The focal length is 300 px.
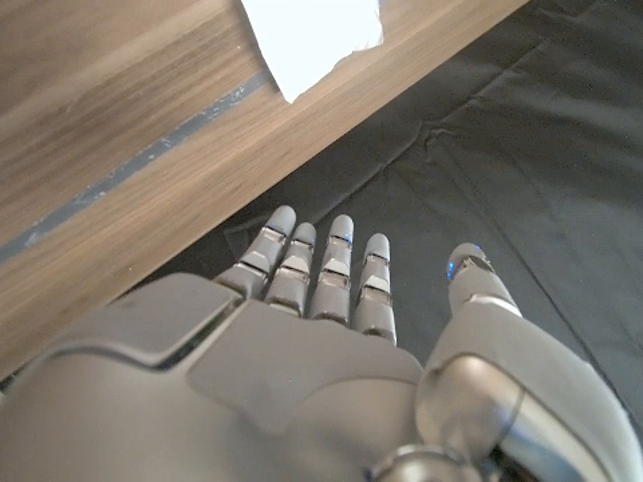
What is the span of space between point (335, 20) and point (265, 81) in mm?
70

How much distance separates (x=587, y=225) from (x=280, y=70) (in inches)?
24.69

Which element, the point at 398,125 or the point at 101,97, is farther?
the point at 398,125

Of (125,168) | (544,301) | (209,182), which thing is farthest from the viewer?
(544,301)

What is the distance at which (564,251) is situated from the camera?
51.6 cm

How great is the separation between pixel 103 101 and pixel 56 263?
0.187m

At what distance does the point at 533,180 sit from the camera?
0.530 meters

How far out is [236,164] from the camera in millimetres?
358

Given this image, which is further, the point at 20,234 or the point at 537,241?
the point at 537,241

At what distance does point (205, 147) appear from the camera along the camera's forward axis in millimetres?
288

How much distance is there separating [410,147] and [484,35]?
0.271 meters

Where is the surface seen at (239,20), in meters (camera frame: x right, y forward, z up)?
(-0.047, 0.192, 0.122)

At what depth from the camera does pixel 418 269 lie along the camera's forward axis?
51.4 centimetres

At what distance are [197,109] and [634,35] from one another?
88.2 cm

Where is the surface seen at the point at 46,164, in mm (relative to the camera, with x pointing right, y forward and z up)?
(-158, 201, 41)

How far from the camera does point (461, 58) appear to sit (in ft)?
1.850

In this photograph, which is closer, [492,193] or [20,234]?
[20,234]

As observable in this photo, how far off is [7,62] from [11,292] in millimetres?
233

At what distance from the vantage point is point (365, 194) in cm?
52.9

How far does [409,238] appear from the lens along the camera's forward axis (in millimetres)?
519

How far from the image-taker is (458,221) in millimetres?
522

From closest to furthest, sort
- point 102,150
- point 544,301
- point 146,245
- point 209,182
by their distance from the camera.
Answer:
1. point 102,150
2. point 209,182
3. point 146,245
4. point 544,301

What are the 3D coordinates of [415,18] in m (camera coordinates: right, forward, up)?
(0.106, 0.322, 0.226)
